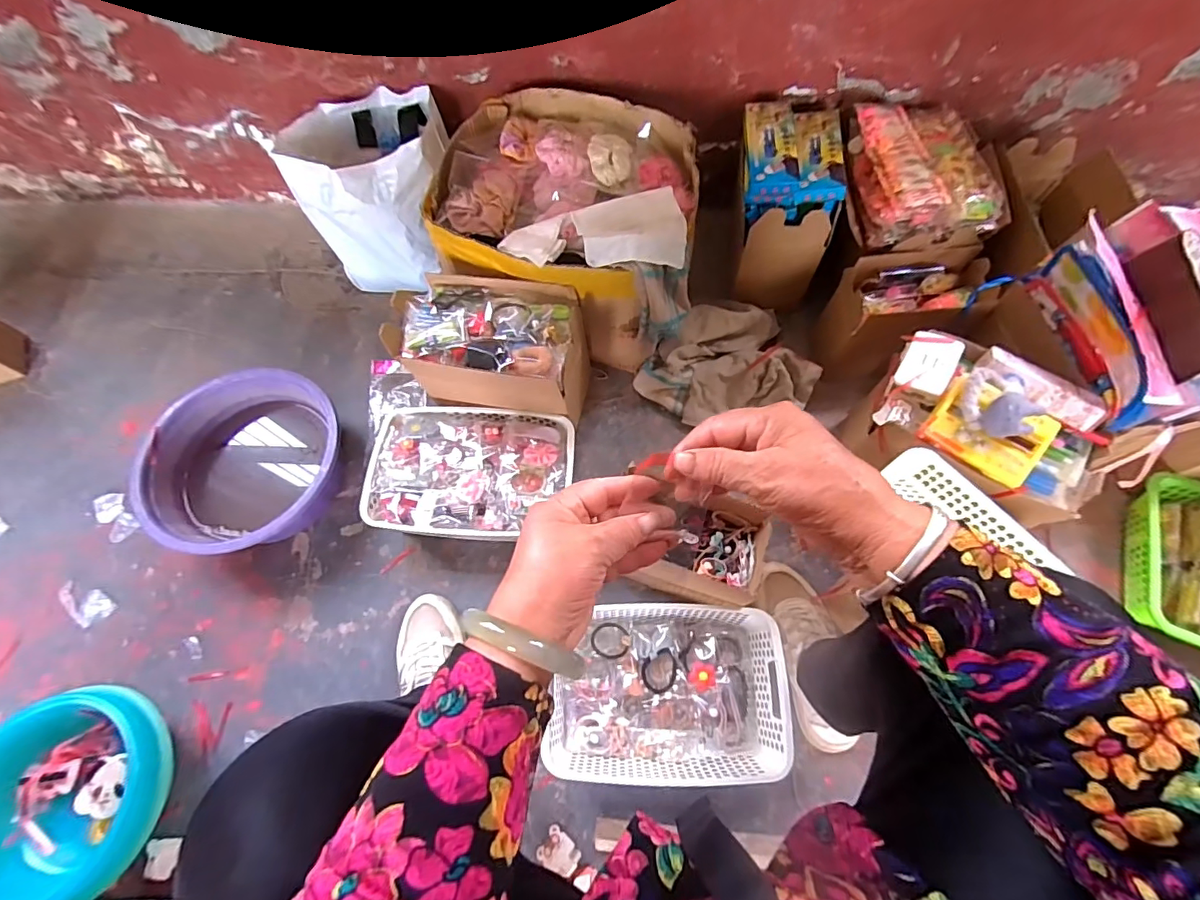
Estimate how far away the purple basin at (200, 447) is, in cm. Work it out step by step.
Edge pixels: (132, 465), (338, 464)
Real span ≈ 32.2 cm
Span in the image = √((338 − 132)² + (465 − 464)²) = 206 px
Focal length ≈ 510 px
Distance from the camera = focal length × real span ÷ span in the image = 510 × 32.2 ÷ 206 = 79.7 cm
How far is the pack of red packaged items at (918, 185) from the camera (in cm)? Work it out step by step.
Edge pixels: (850, 184), (1001, 184)
Real span ≈ 23.2 cm
Span in the image = 1001 − 850 = 151 px
Distance from the camera = focal length × real span ÷ span in the image = 510 × 23.2 ÷ 151 = 78.4 cm
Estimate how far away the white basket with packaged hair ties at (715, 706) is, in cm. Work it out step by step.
Edge pixels: (546, 727), (793, 727)
Real span ≈ 32.4 cm
Span in the image = 793 − 546 = 247 px
Distance from the camera = focal length × real span ÷ span in the image = 510 × 32.4 ÷ 247 = 66.9 cm
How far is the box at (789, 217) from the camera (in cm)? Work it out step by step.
Edge pixels: (790, 99), (779, 311)
Real span ≈ 35.8 cm
Span in the image = √((790 − 779)² + (311 − 99)²) = 212 px
Distance from the camera = focal length × real span ÷ span in the image = 510 × 35.8 ÷ 212 = 86.1 cm
